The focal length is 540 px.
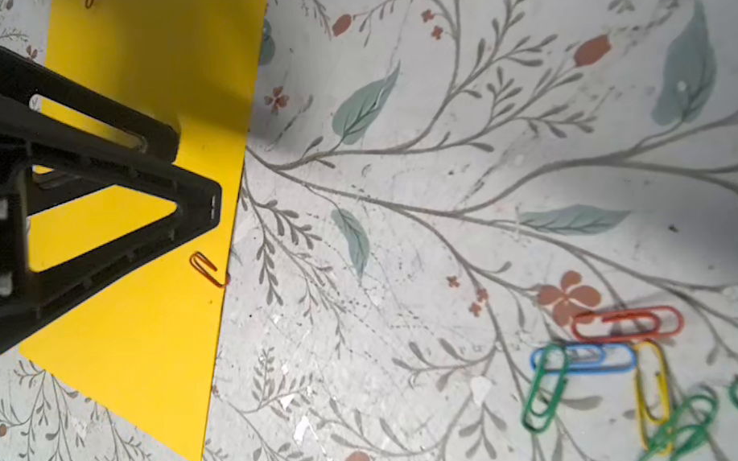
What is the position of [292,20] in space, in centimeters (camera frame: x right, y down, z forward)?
(-3.1, -7.7, 20.9)

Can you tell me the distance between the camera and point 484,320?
18.2 centimetres

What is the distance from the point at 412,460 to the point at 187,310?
114 mm

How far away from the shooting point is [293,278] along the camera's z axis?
0.213m

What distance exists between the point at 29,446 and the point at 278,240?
21.6cm

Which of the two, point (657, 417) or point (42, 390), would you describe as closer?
point (657, 417)

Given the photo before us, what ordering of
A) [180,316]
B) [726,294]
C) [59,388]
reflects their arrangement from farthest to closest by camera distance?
[59,388]
[180,316]
[726,294]

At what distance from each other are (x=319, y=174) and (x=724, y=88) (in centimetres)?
12.4

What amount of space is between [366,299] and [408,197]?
38 millimetres

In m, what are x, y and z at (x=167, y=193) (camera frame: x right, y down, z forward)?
(-0.065, -0.011, 0.167)

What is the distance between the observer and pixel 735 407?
0.511ft

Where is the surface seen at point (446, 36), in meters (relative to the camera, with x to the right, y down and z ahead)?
(0.024, -0.060, 0.184)

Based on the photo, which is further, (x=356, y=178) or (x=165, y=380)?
(x=165, y=380)

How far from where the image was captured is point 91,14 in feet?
0.857

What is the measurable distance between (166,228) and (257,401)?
88 mm

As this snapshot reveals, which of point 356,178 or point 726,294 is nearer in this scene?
point 726,294

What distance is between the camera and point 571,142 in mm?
169

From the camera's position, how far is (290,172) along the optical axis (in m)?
0.212

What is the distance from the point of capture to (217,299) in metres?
0.230

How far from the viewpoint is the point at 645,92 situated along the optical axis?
16.1 cm

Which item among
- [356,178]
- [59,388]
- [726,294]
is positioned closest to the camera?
[726,294]

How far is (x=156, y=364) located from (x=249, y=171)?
101mm

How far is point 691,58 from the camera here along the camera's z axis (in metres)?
0.156
